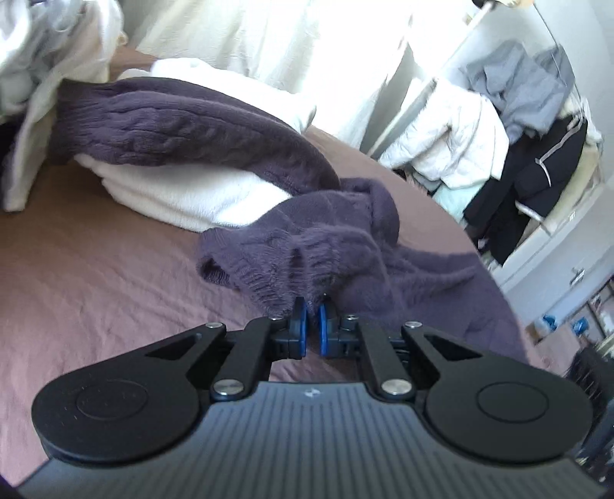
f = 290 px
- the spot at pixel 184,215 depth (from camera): 259 mm
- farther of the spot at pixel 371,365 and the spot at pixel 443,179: the spot at pixel 443,179
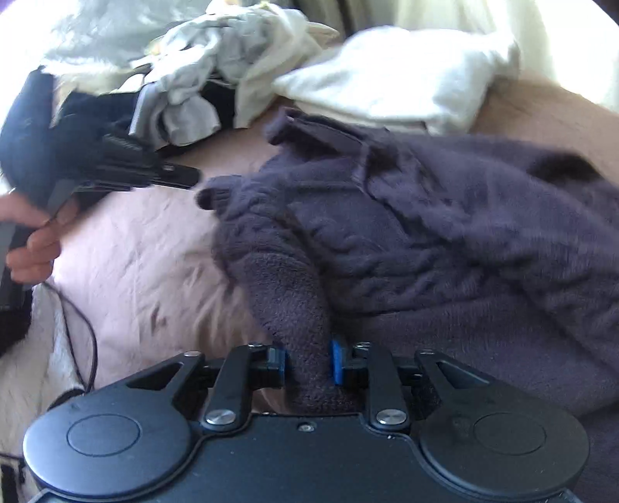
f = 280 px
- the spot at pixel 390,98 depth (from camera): 297 mm
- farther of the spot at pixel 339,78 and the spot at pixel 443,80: the spot at pixel 339,78
